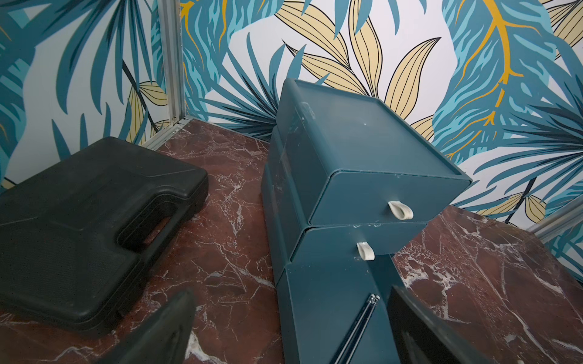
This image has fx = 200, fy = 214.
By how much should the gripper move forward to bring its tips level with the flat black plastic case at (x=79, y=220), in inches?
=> The forward distance from the fingertips along the gripper's pointing direction to the flat black plastic case at (x=79, y=220) is 5.2 inches.
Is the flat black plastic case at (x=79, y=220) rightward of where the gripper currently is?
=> No.
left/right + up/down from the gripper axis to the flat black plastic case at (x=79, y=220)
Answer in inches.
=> Aligning the claw with the flat black plastic case at (x=79, y=220) in the gripper's frame takes 9.9 inches to the left and 2.4 inches down.
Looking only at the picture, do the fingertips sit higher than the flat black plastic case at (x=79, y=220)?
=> No.
